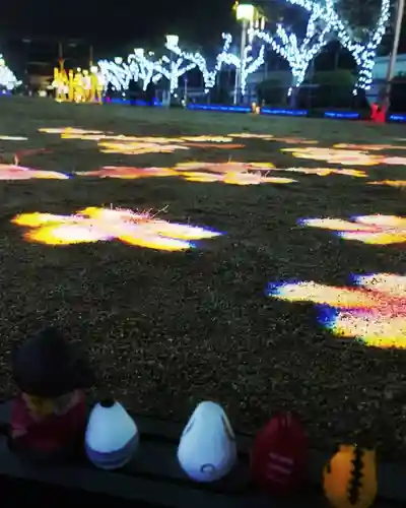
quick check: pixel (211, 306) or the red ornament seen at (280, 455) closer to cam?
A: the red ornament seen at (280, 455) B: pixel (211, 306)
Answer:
A
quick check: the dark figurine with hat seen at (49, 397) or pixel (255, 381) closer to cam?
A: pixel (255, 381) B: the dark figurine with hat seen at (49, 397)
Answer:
B
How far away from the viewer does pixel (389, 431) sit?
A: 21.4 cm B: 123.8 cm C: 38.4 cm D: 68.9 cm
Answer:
D
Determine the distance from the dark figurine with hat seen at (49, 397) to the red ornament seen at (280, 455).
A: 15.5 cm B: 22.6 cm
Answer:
A
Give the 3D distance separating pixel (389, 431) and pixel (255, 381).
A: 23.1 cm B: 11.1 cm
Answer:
B
